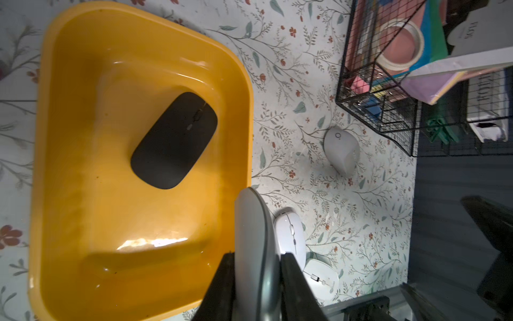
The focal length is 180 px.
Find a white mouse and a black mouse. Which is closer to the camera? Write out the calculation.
White mouse: at (341, 143), depth ≈ 34.8 cm
Black mouse: at (168, 152), depth ≈ 19.2 cm
Comparison: 19.2 < 34.8
Closer to the camera: black mouse
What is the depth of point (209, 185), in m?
0.238
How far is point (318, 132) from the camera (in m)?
0.355
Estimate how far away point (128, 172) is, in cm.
19.3
